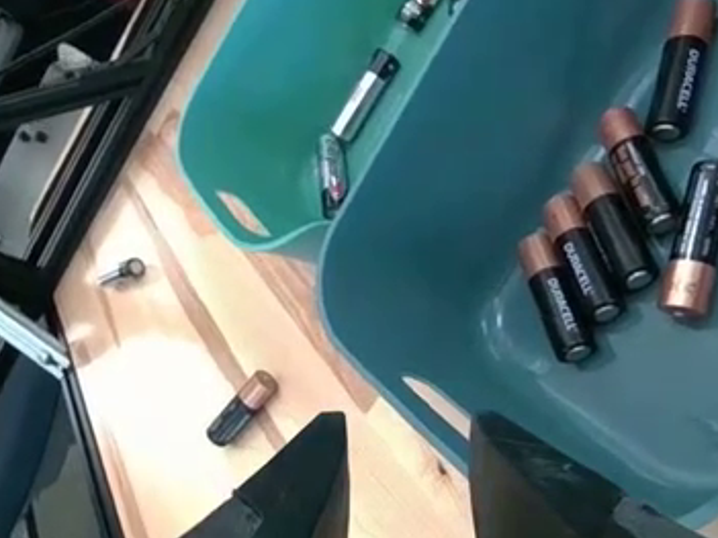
The horizontal offset in the image from the tool tip to the dark battery seen at [714, 174] is 0.10 meters right.
The along-axis distance from the fingertips to the silver-and-black battery seen at [383, 68] works out to 0.28 meters.
According to the wrist camera, the dark battery seen at [714, 174] sits relative to the claw's center line at 0.03 meters up.
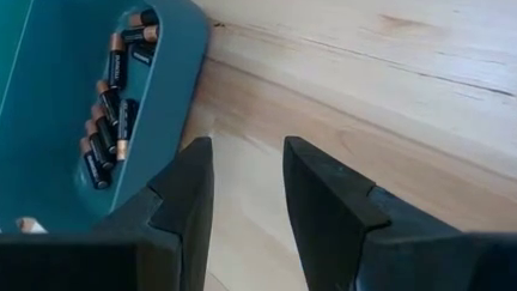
The horizontal offset in the image from the tool tip to the dark battery seen at [101, 177] is 0.10 meters left.
The along-axis distance from the fingertips to the dark battery seen at [101, 177] works out to 0.17 meters.
According to the wrist camera, the dark battery seen at [101, 177] sits relative to the claw's center line at 0.12 meters down.
